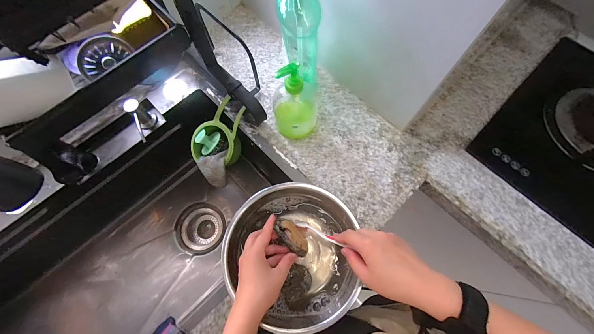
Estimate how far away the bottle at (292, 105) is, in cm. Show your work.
Opposite edges: (286, 64), (300, 138)
Actual size ~ 13.7 cm
Size in pixels = sqrt((300 - 286)**2 + (138 - 64)**2) = 75 px
Focal length ~ 250 px
Depth = focal length * actual size / size in pixels = 250 * 13.7 / 75 = 45.7 cm
